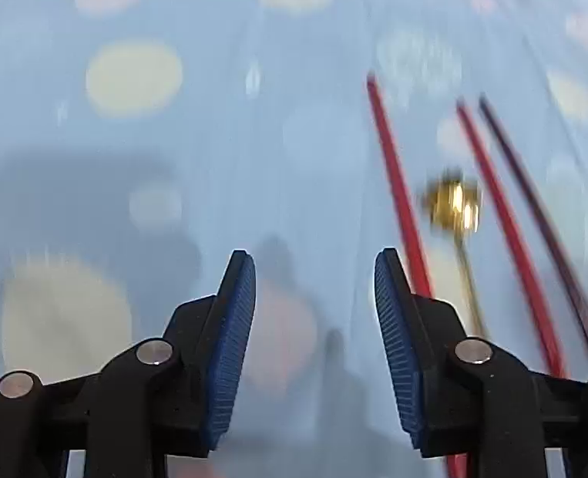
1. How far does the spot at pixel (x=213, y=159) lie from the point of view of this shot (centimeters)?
21.2 centimeters or so.
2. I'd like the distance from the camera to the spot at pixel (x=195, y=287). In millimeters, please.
Its depth is about 187 millimeters.
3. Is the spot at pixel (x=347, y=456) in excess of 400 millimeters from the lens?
no
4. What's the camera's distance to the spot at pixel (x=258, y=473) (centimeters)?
About 15.8 centimeters from the camera.
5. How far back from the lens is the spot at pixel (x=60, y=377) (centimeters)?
I'd estimate 16.5 centimeters.
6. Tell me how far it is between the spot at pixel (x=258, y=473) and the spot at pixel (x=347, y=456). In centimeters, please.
I get 3.3 centimeters.
